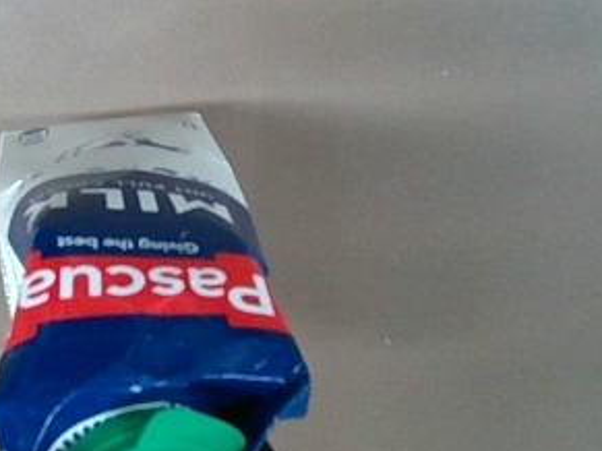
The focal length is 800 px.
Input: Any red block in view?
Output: No.
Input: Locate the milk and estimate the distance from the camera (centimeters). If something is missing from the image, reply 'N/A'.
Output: 137,350, 12.7 centimeters
